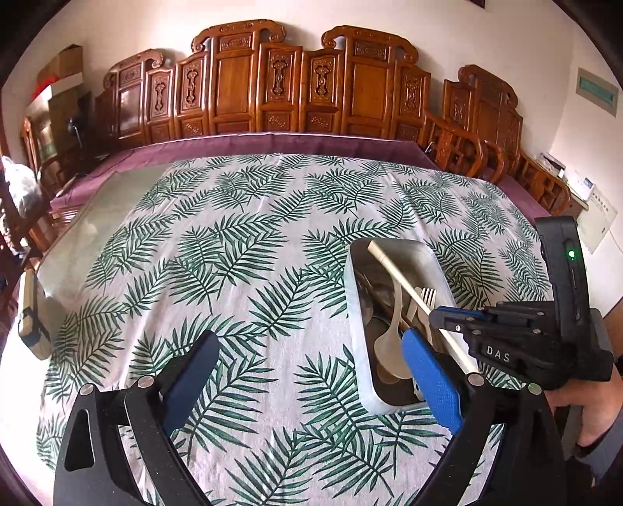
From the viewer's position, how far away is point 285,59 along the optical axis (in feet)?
2.906

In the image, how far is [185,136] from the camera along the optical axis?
108.8 centimetres

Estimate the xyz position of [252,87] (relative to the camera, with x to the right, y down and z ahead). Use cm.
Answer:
(-30.6, -92.2, 96.8)

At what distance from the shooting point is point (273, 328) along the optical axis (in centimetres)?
27.3

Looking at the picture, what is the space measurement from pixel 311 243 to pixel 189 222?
0.755 ft

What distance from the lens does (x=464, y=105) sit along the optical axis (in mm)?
971

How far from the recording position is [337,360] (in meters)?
0.251

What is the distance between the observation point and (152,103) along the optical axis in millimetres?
938

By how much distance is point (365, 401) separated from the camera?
20.4 cm

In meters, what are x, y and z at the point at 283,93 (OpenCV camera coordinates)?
(-0.143, -0.880, 0.999)

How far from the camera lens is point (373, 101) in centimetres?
102.2

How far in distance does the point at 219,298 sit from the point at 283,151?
0.788 meters

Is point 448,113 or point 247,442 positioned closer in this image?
point 247,442

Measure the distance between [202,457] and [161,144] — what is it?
56.09 inches

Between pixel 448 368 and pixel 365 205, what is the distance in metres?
0.413

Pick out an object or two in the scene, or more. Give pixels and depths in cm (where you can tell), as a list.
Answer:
- palm-leaf cloth (249, 249): 35.6 cm
- metal tray (353, 311): 25.8 cm
- pale fork (428, 297): 28.9 cm
- single light wooden chopstick (397, 272)
- pale spoon (389, 343): 24.0 cm
- dark strap (31, 311)

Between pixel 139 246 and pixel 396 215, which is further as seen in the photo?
pixel 396 215

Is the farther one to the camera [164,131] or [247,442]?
[164,131]
